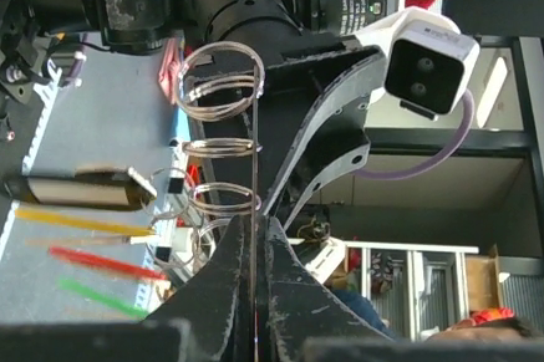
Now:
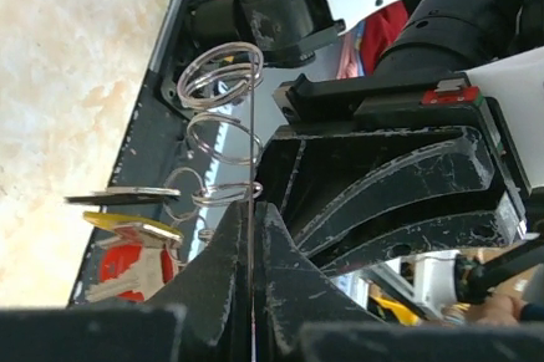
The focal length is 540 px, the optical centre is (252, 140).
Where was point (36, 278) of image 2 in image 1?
out of view
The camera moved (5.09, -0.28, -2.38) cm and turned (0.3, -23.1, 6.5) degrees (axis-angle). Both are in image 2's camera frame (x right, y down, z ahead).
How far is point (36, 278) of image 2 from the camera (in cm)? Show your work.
Match in image 1: out of view, so can't triangulate
Depth ≈ 39.0 cm
